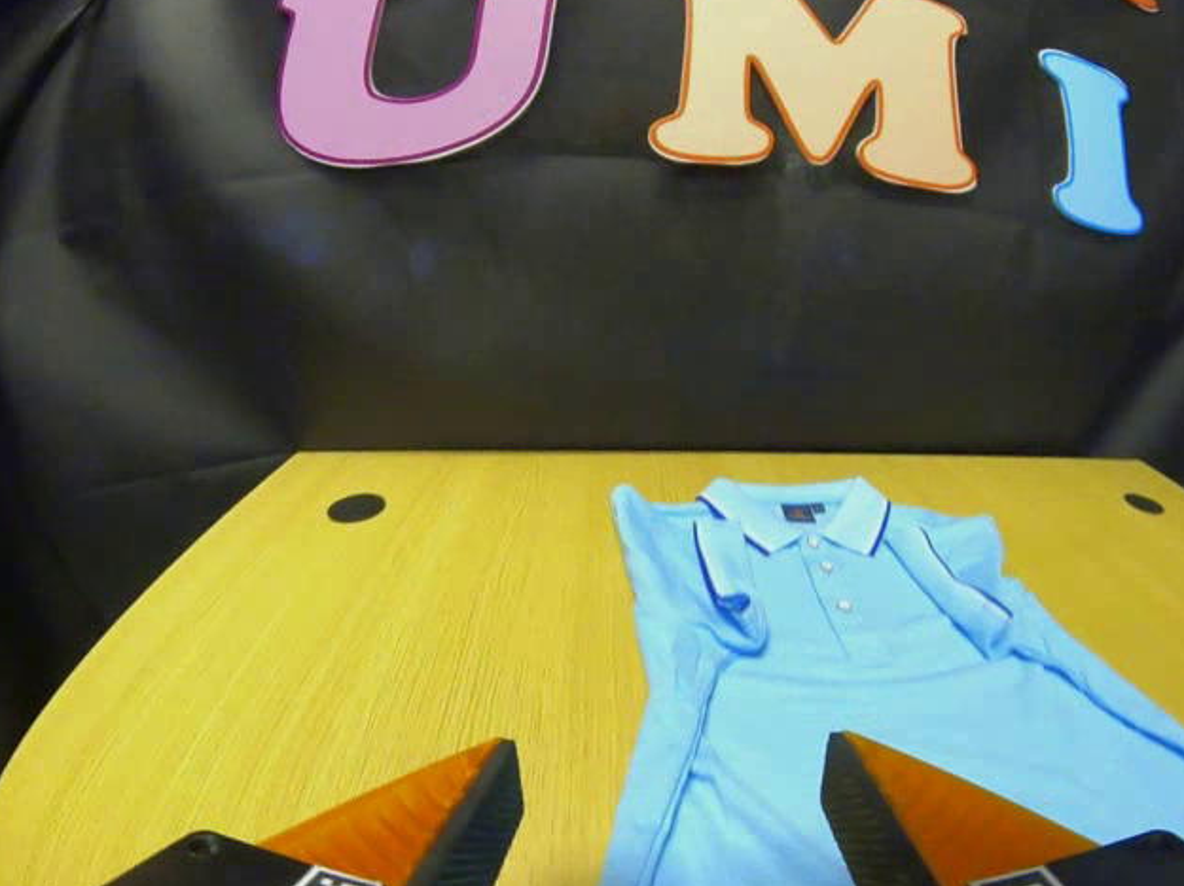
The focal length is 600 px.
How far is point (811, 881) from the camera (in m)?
0.195
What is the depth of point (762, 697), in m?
0.303
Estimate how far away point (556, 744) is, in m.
0.262
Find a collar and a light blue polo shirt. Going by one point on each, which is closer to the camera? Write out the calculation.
Collar: at (743, 502), depth ~ 51.0 cm
Light blue polo shirt: at (836, 616), depth ~ 37.3 cm
Comparison: 37.3 < 51.0
Answer: light blue polo shirt
